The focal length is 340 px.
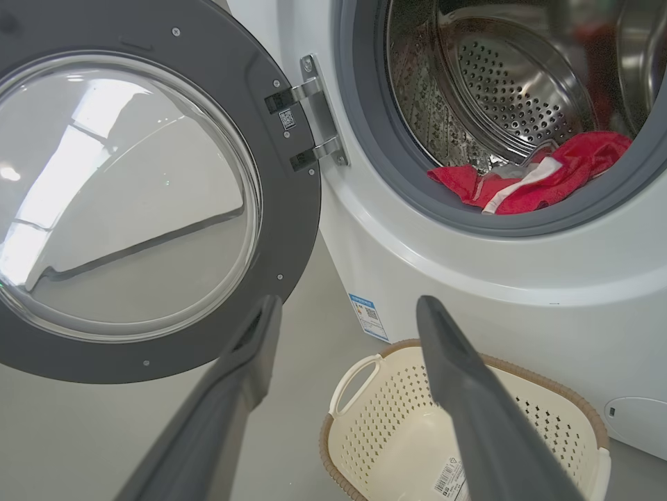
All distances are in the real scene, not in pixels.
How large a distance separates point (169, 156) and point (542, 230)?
376 millimetres

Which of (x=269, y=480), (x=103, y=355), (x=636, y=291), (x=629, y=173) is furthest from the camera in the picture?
(x=269, y=480)

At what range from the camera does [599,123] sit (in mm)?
490

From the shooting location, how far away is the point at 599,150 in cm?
33.4

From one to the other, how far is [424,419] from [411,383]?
0.063 m

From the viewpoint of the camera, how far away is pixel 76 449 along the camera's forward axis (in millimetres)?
628

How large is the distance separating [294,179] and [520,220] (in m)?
0.256

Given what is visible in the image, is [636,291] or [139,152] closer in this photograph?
[636,291]

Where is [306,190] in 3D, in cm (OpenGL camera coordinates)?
(-3.4, 7.6, -43.5)

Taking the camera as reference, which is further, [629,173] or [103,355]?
[103,355]

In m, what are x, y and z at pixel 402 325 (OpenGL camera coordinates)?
(0.116, -0.128, -0.572)

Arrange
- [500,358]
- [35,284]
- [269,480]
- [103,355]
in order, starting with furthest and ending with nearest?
[269,480]
[500,358]
[103,355]
[35,284]

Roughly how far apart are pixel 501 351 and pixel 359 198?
10.76 inches

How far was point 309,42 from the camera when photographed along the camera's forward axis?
0.373 metres

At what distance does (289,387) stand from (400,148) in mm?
475

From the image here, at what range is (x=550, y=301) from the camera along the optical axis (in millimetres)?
342

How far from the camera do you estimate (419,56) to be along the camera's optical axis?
21.85 inches

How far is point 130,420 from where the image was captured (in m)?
0.666

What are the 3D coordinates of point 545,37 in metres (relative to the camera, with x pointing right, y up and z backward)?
(0.309, 0.309, -0.477)

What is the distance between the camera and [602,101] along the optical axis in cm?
47.4

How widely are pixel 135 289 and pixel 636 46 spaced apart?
683 millimetres

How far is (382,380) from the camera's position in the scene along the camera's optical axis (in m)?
0.471

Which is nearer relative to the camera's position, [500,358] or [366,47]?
[366,47]
